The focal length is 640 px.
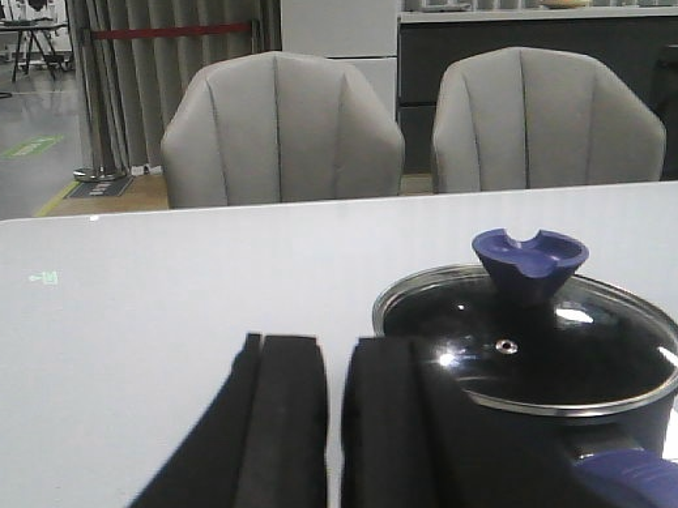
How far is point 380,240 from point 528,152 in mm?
774

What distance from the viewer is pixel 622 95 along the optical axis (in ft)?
4.337

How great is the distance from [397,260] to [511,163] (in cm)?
78.8

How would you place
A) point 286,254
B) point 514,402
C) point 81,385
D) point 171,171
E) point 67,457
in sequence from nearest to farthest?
point 514,402 → point 67,457 → point 81,385 → point 286,254 → point 171,171

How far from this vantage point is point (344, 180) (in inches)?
53.38

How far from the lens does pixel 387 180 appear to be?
1304mm

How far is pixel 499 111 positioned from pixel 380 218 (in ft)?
2.200

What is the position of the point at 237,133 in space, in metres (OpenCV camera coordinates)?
(-0.215, -0.254, 1.344)

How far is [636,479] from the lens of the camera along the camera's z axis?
249 millimetres

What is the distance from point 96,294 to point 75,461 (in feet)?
0.843

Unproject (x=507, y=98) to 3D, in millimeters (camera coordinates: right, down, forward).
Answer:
(365, -337, 1381)

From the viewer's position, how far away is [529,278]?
0.337 m

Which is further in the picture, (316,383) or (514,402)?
(514,402)

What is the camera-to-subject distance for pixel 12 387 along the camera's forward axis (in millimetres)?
489

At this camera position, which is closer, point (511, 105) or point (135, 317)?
point (135, 317)

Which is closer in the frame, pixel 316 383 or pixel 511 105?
pixel 316 383

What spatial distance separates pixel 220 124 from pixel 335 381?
949mm

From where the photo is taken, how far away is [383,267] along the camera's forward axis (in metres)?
0.686

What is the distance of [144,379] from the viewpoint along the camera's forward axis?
0.495 m

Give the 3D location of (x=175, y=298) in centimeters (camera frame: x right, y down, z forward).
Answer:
(-15.9, 4.3, 62.5)

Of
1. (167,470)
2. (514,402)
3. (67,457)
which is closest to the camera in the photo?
(167,470)

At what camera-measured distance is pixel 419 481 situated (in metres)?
0.085

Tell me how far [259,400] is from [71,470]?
361 millimetres
